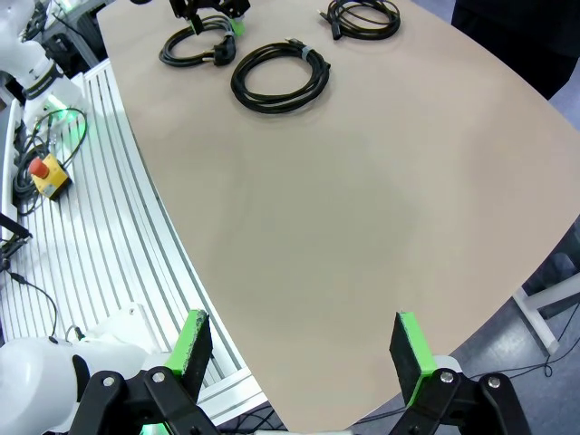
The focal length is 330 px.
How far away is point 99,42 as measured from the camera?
71.16 inches

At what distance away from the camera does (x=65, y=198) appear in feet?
2.08

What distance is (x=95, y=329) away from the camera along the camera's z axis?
486 millimetres

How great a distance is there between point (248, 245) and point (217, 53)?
33.8cm

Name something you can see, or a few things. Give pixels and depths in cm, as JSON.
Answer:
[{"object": "coils", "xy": [279, 74], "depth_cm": 47.5}]

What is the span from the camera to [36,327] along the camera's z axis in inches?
20.26

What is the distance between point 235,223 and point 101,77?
2.632 feet

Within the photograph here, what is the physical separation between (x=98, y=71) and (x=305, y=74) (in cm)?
77.9

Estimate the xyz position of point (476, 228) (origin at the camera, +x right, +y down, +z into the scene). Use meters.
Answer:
(0.214, 0.004, 0.341)

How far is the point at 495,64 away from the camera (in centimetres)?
44.0

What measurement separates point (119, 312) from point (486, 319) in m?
0.55

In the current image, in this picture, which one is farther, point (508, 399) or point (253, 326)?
point (253, 326)

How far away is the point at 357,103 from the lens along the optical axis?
43.2 centimetres

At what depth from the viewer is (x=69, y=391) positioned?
26.1cm

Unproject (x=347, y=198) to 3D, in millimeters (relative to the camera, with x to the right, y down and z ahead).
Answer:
(64, -32, 376)

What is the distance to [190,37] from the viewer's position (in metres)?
0.56

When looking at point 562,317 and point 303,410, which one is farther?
point 562,317

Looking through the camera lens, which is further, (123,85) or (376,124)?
(123,85)
